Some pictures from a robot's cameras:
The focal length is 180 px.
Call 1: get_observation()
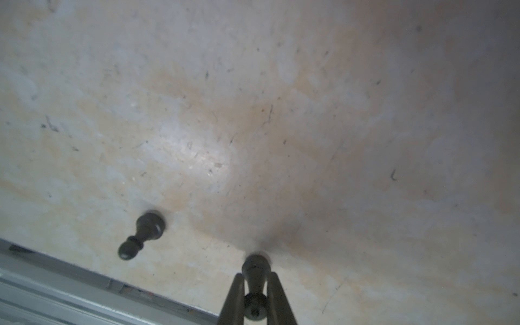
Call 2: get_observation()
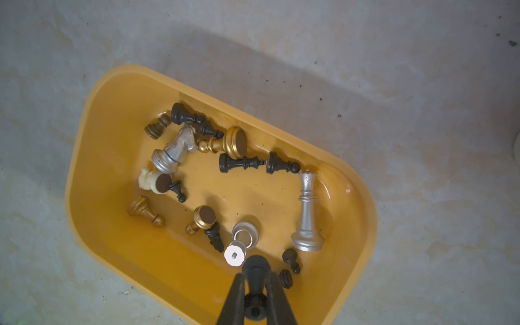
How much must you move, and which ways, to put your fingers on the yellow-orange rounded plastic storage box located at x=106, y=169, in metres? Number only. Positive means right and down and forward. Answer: -0.153, -0.007, +0.100
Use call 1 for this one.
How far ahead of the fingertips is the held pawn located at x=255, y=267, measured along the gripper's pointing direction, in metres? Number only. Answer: 0.006
